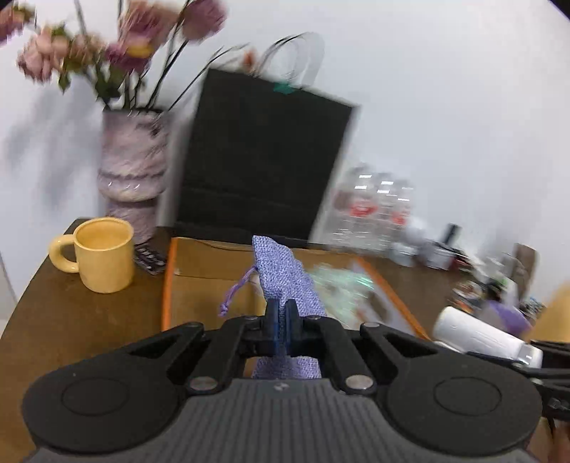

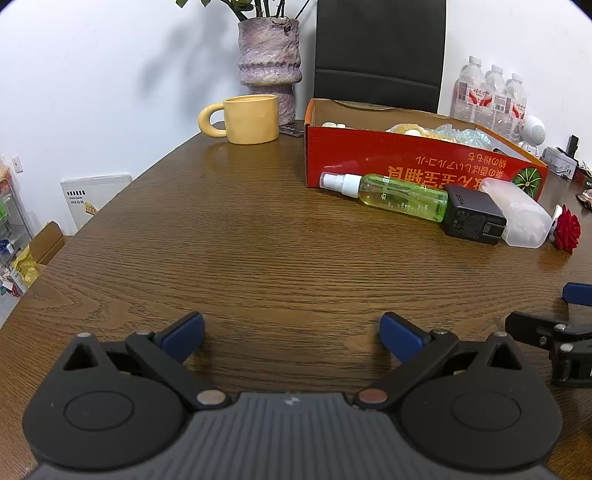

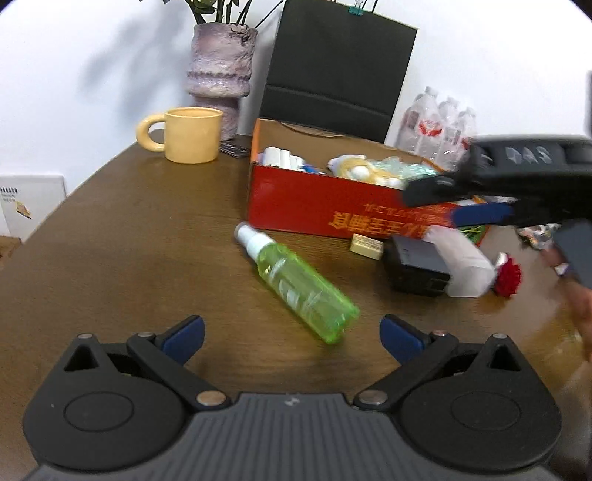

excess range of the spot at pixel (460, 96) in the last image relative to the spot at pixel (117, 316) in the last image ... 37.0 cm.
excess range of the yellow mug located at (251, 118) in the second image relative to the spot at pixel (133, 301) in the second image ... 23.8 cm.
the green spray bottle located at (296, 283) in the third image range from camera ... 19.5 cm.
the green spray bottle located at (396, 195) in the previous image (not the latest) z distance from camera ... 24.2 cm.
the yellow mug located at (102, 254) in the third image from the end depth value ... 28.8 cm.
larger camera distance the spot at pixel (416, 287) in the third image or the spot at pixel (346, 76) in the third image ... The spot at pixel (346, 76) in the third image.
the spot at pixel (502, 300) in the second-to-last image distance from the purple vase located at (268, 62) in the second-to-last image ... 52.2 cm.
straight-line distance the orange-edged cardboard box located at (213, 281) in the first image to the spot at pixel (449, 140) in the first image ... 67.5 cm.
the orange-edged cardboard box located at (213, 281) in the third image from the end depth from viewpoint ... 41.4 cm.
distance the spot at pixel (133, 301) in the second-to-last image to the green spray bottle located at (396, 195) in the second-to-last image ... 23.6 cm.
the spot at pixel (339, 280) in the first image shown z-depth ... 42.3 cm.
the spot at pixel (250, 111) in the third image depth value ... 55.7 cm.
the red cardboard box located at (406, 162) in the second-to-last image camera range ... 26.3 cm.
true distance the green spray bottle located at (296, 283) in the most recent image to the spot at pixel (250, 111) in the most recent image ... 50.1 cm.
